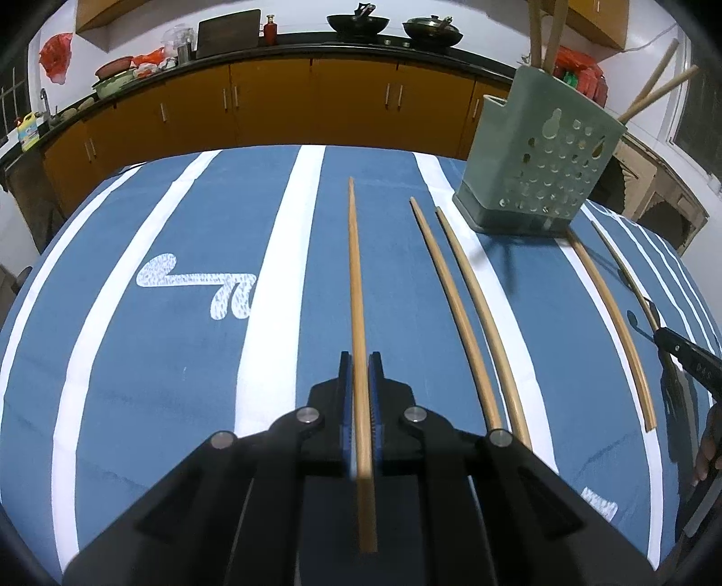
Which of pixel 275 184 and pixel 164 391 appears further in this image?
pixel 275 184

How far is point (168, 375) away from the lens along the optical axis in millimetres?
115

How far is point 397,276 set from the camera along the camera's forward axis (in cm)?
17.4

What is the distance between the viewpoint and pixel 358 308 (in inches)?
6.00

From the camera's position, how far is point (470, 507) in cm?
4.2

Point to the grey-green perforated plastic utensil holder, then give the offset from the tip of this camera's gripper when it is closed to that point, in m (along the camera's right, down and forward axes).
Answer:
[537,162], offset (0.135, -0.135, 0.031)

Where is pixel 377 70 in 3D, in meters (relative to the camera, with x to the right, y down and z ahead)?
(0.074, -0.993, 0.935)

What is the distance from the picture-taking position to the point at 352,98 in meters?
1.048

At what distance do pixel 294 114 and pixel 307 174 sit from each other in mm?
1148

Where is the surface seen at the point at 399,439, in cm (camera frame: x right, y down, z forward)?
(1.1, 4.0, 6.9)

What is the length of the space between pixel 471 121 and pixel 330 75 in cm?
71.9

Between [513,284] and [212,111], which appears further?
[212,111]

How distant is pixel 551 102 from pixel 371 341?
197mm

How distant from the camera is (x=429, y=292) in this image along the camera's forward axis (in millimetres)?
167

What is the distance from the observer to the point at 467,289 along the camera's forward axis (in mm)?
173

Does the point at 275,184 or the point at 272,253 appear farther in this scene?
the point at 275,184

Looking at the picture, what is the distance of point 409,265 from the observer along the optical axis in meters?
0.181

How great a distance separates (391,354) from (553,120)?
193mm
